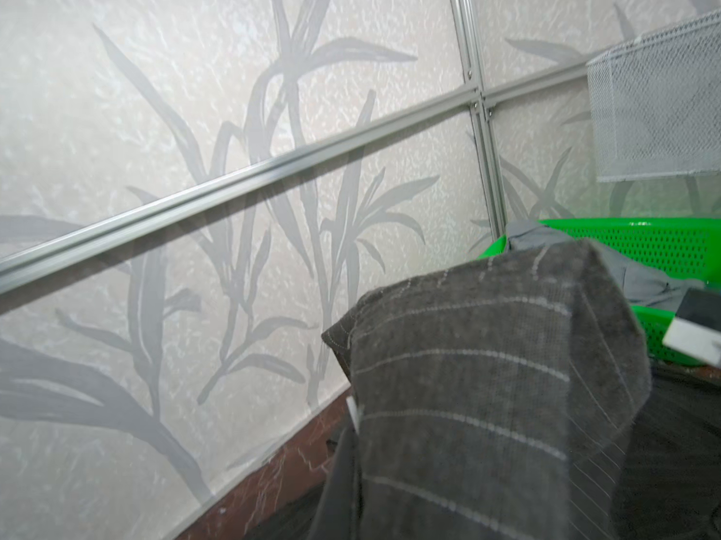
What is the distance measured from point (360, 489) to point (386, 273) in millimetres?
609

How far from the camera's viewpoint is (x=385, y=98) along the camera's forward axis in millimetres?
620

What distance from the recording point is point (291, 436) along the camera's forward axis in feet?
1.846

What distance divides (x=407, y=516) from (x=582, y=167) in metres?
0.774

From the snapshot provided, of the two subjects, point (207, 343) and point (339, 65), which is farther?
point (339, 65)

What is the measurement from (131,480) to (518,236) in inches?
29.56

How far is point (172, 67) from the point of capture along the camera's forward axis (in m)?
0.430

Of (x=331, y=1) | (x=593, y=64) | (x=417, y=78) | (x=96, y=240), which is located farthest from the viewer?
(x=417, y=78)

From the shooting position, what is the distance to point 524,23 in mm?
610

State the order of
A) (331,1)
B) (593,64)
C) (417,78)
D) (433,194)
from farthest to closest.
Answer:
(433,194)
(417,78)
(331,1)
(593,64)

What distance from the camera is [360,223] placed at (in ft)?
2.063

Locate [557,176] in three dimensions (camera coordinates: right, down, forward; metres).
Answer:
(0.430, -0.192, 0.690)

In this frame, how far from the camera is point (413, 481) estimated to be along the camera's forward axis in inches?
2.42

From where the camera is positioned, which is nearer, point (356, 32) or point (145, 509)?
point (145, 509)

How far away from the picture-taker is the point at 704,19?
1.359ft

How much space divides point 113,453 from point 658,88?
926 millimetres

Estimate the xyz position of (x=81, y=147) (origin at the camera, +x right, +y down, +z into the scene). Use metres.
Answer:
(-0.330, -0.137, 0.393)

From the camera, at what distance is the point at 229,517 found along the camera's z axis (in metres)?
0.466

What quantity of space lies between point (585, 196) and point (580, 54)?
9.93 inches

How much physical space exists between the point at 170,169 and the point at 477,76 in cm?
64.2

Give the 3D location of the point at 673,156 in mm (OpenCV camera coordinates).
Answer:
(474, -160, 471)

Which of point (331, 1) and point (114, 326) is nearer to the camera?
point (114, 326)

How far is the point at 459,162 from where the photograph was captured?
761mm
